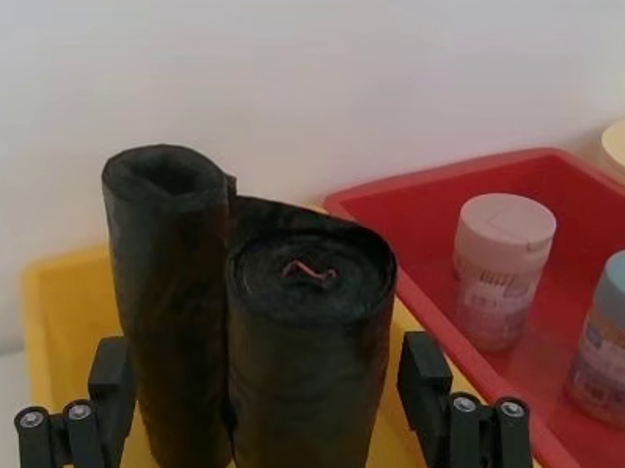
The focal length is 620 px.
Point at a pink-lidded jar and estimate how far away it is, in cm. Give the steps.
Location: (504, 237)
Edges: (454, 262), (539, 281)
Apparent size = sqrt((539 - 454)^2 + (281 - 262)^2) = 87 px
Physical size ≈ 4.8 cm
Distance from the camera = focal length * physical size / apparent size = 620 * 4.8 / 87 = 34.2 cm
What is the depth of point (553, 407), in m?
0.347
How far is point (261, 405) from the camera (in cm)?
18.3
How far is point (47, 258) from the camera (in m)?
0.350
